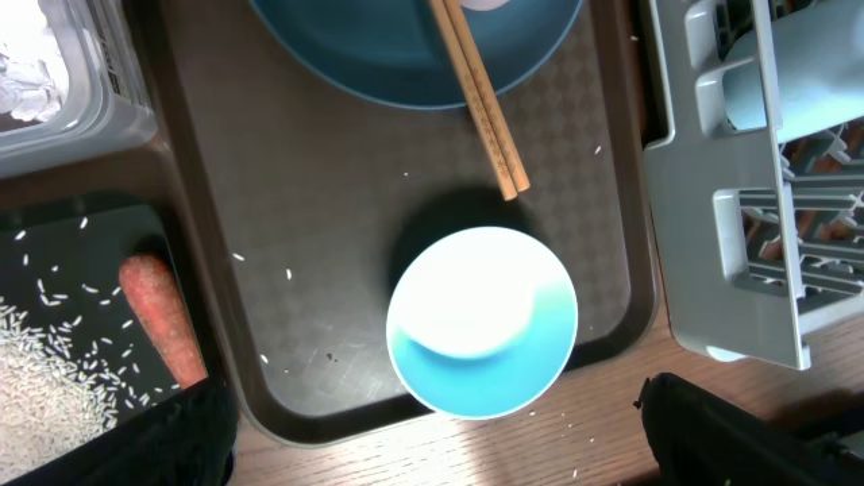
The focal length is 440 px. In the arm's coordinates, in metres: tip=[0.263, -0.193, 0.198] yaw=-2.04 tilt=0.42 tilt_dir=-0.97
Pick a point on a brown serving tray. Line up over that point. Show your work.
Brown serving tray: at (331, 180)
Spot straight below the gripper: (370, 266)
Offset right in the picture ≈ -0.025 m
Offset up in the picture ≈ 0.057 m
Picture right, in the arm's axes = (cos(yaw), sin(yaw)) = (cos(-2.04), sin(-2.04)) = (-0.452, -0.892)
Picture up, in the arm's axes = (-sin(yaw), cos(yaw)) = (0.892, -0.452)
Move = offset right × picture right + offset up × picture up = -0.025 × (-0.452, -0.892) + 0.057 × (0.892, -0.452) = (0.062, -0.003) m
Goal = tip + move = (0.263, -0.193) + (0.062, -0.003) = (0.325, -0.196) m
Distance to move = √(0.062² + (-0.003)²) = 0.062 m
Already lined up (within 0.02 m)? 0.062 ≥ 0.02, so no
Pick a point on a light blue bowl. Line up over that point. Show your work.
Light blue bowl: at (481, 386)
Spot straight below the gripper: (370, 266)
Offset right in the picture ≈ 0.071 m
Offset up in the picture ≈ -0.080 m
Picture right, in the arm's axes = (cos(yaw), sin(yaw)) = (cos(-2.04), sin(-2.04)) = (-0.452, -0.892)
Picture up, in the arm's axes = (-sin(yaw), cos(yaw)) = (0.892, -0.452)
Move = offset right × picture right + offset up × picture up = 0.071 × (-0.452, -0.892) + (-0.080) × (0.892, -0.452) = (-0.103, -0.027) m
Goal = tip + move = (0.263, -0.193) + (-0.103, -0.027) = (0.160, -0.220) m
Distance to move = √((-0.103)² + (-0.027)²) = 0.106 m
Already lined up (within 0.02 m)? 0.106 ≥ 0.02, so no
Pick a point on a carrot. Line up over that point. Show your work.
Carrot: at (149, 284)
Spot straight below the gripper: (370, 266)
Offset right in the picture ≈ -0.127 m
Offset up in the picture ≈ -0.004 m
Picture right, in the arm's axes = (cos(yaw), sin(yaw)) = (cos(-2.04), sin(-2.04)) = (-0.452, -0.892)
Picture up, in the arm's axes = (-sin(yaw), cos(yaw)) = (0.892, -0.452)
Move = offset right × picture right + offset up × picture up = -0.127 × (-0.452, -0.892) + (-0.004) × (0.892, -0.452) = (0.054, 0.115) m
Goal = tip + move = (0.263, -0.193) + (0.054, 0.115) = (0.317, -0.078) m
Distance to move = √(0.054² + 0.115²) = 0.127 m
Already lined up (within 0.02 m)? 0.127 ≥ 0.02, so no
